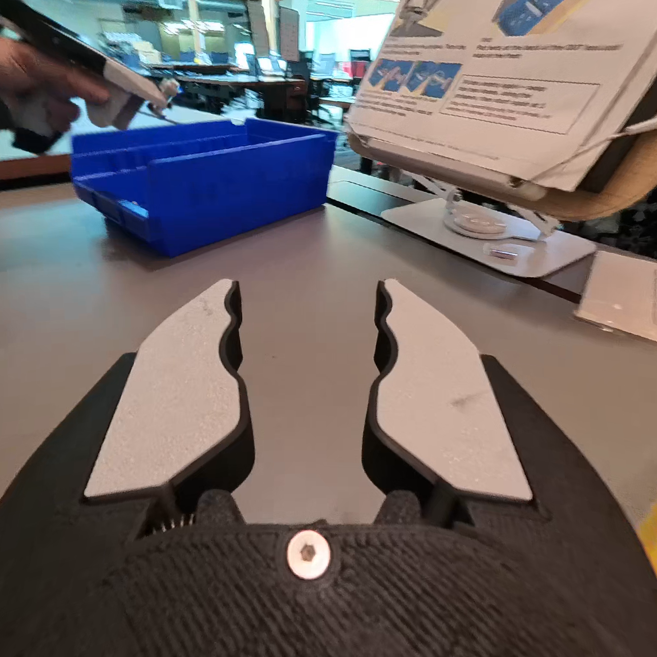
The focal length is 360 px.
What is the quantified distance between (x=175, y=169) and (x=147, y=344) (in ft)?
0.969

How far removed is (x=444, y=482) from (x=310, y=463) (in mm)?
145

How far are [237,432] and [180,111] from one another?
1.331 m

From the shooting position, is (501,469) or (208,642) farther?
(501,469)

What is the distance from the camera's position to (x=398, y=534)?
5.5cm

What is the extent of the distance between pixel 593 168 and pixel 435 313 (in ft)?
0.831

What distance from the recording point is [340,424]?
22.2cm

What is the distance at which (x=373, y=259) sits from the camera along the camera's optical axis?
401 millimetres

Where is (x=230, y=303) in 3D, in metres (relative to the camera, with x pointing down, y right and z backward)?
(-0.008, -0.031, -0.110)

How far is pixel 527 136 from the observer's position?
29.4 centimetres

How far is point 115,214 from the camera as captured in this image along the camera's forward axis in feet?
1.272

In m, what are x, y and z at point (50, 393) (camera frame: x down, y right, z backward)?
(0.042, -0.182, -0.226)

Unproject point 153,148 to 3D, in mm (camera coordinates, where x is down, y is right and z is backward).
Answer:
(-259, -252, -482)

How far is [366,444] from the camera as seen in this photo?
79mm

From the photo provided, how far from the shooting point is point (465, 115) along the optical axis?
0.334 metres

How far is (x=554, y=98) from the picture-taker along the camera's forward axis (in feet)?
0.936

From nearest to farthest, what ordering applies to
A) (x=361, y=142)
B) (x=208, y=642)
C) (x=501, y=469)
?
(x=208, y=642) → (x=501, y=469) → (x=361, y=142)

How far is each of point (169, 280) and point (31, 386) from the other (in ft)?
0.487

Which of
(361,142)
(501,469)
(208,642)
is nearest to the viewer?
(208,642)

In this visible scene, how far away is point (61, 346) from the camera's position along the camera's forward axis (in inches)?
10.31

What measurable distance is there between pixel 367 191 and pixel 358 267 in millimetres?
276

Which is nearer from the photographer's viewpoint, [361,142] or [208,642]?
[208,642]
